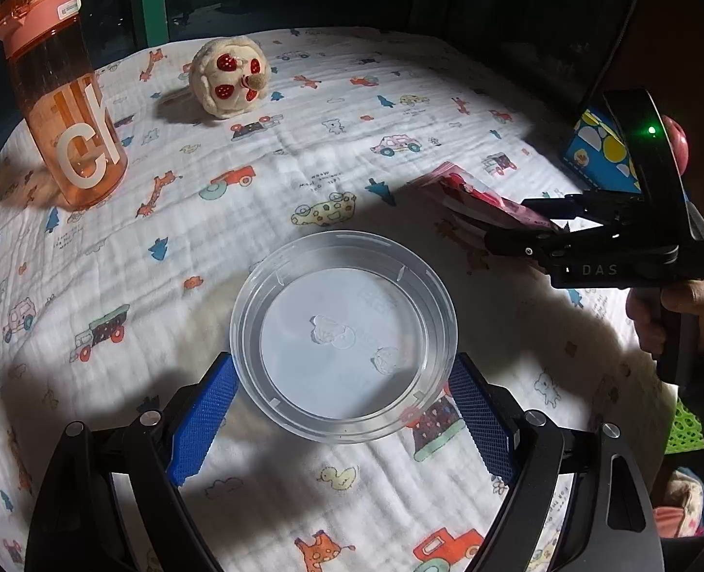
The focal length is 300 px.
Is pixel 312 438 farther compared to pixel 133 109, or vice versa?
pixel 133 109

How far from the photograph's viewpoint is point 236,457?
0.399 ft

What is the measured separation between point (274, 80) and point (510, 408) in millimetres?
404

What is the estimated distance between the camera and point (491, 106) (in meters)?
0.353

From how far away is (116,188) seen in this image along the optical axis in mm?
192

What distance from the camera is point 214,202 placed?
194 mm

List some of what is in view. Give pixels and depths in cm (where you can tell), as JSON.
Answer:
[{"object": "green basket", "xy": [687, 428]}, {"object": "clear round plastic lid", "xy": [344, 336]}, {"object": "orange water bottle", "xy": [62, 102]}, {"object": "wrapper", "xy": [478, 199], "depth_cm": 19.3}, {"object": "plush toy", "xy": [230, 76], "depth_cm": 20.5}, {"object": "cloth-covered table", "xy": [293, 156], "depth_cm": 22.7}]

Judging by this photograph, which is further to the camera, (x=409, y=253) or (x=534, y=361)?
(x=534, y=361)

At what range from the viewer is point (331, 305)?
0.137 meters

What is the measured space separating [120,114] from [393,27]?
1.971 ft

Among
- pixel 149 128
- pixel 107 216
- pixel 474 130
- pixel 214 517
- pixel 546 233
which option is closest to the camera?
pixel 214 517

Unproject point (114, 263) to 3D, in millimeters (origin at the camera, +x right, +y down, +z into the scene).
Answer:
(-165, -14, 160)

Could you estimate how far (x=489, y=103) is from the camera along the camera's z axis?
0.357 meters

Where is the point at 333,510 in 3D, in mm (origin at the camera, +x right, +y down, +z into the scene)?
(-8, 109, 115)

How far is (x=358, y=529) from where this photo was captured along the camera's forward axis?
0.111m

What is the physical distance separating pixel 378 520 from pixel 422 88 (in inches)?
18.14

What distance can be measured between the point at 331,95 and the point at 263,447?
13.51 inches

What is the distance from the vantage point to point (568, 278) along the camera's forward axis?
13.6cm
